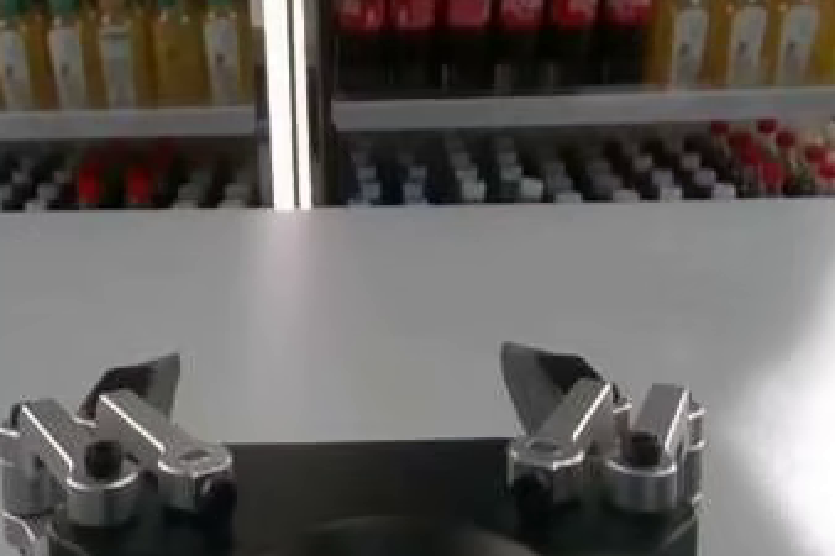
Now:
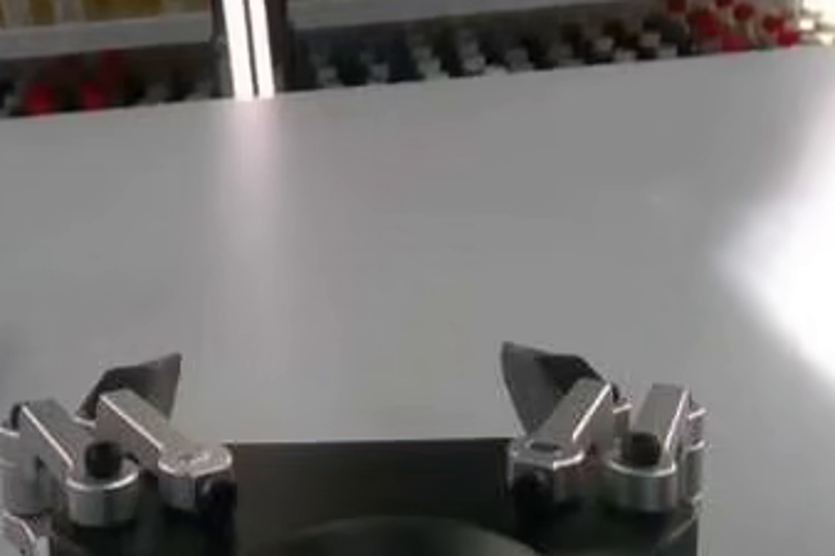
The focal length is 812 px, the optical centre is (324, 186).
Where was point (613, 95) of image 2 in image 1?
[641, 232]
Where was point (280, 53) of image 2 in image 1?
[321, 150]
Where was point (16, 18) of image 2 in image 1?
[71, 101]
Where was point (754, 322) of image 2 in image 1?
[760, 488]
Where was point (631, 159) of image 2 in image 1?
[650, 301]
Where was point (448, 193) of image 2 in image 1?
[466, 323]
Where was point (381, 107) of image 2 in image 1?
[411, 227]
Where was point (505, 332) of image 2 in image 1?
hidden
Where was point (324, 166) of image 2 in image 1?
[349, 284]
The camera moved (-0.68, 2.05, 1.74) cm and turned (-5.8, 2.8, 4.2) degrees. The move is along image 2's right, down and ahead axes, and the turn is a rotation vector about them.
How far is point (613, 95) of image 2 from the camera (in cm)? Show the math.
Same point in image 1: (641, 232)
Lens distortion: small
Without the rotation = (641, 232) rotated by (5.8, -2.8, -4.2) degrees = (596, 128)
Parallax in y = 128 - 95 = 33 px
Pixels from centre = 128 - 186 = -58 px
Depth = (focal length * move down - pixels from centre * move ahead) / parallax = (812 * 2.05 - (-58) * 1.74) / 33 = (1664.6 - (-100.92)) / 33 = 1765.52 / 33 = 53.5 cm
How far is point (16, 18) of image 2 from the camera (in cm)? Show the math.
Same point in image 1: (71, 101)
Lens distortion: small
Without the rotation = (71, 101) rotated by (5.8, -2.8, -4.2) degrees = (14, 36)
Parallax in y = 36 - 18 = 18 px
Pixels from centre = 36 - 186 = -150 px
Depth = (focal length * move down - pixels from centre * move ahead) / parallax = (812 * 2.05 - (-150) * 1.74) / 18 = (1664.6 - (-261)) / 18 = 1925.6 / 18 = 107.0 cm
